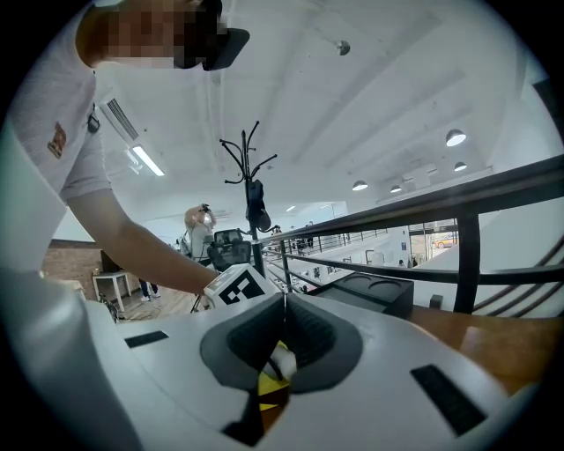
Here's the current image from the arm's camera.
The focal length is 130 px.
### What's the distance from my viewpoint to the surface at 204,159 in metres? A rough figure will do.
3.4 m from the camera.

### What's the distance from my viewpoint to the surface at 194,156 in metres? A rough figure will do.
3.2 m from the camera.

### What's the distance from my viewpoint to the surface at 275,106 in metres? A rough figure will do.
2.4 m from the camera.

### What's the distance from my viewpoint to the surface at 181,174 in metres? A rough figure will do.
3.7 m from the camera.

### What's the distance from my viewpoint to the surface at 163,185 in metres? A rough figure will do.
3.5 m from the camera.

### What's the distance from my viewpoint to the surface at 303,124 in metres? A rough figure will do.
3.1 m from the camera.

### What's the distance between the surface at 303,124 and the surface at 163,188 in metres? A rough figure will do.
Roughly 4.9 m in a straight line.

### Work out how far the surface at 163,188 is from the camera's viewpoint. Answer in metres. A rough figure will do.
Somewhere near 3.5 m.

